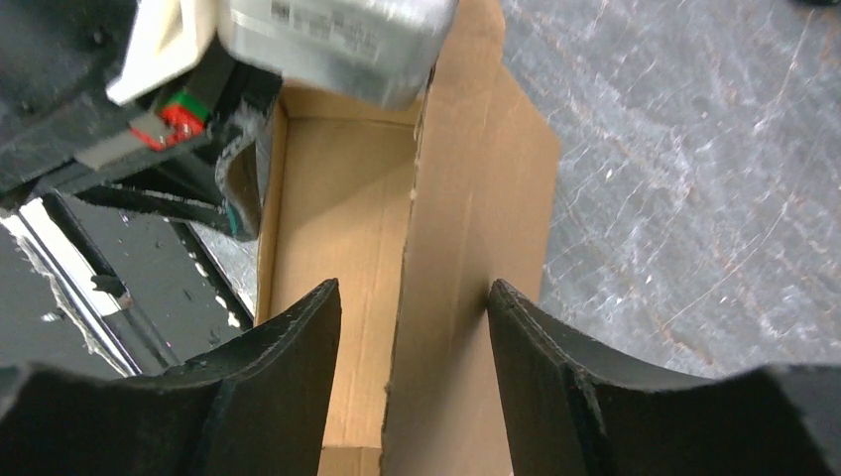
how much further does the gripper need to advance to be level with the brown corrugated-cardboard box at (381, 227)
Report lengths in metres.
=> 0.076
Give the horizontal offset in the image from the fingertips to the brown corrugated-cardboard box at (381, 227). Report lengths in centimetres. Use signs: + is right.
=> -1.9
